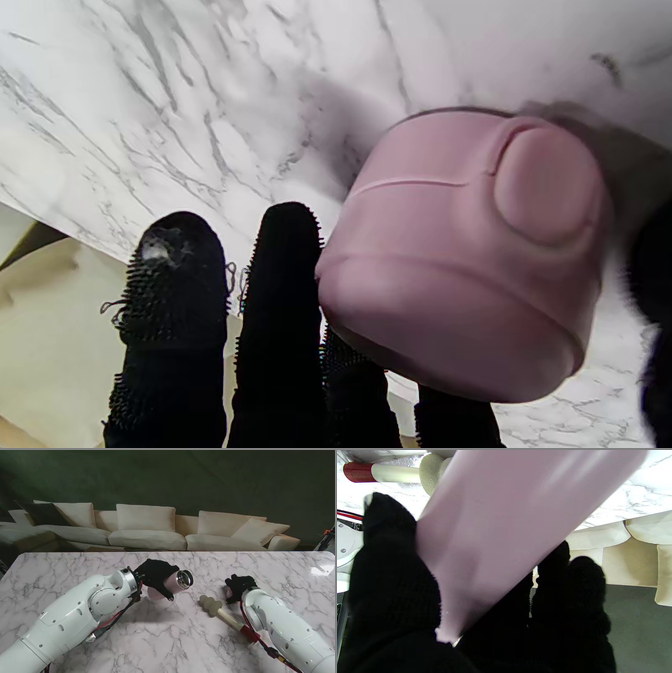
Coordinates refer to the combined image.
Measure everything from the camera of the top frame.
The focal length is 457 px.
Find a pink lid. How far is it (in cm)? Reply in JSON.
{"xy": [467, 253], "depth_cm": 7.9}
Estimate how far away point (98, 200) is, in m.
0.254
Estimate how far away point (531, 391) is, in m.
0.083
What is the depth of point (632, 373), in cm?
17.7
